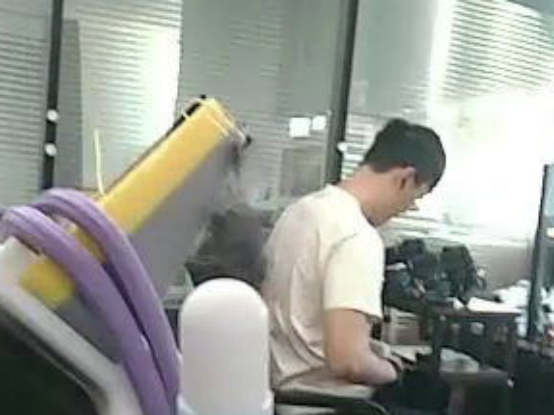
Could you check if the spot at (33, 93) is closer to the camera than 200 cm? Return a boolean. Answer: False
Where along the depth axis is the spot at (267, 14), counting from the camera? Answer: 282 cm
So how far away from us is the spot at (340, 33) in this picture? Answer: 290 cm
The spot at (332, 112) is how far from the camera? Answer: 288 cm
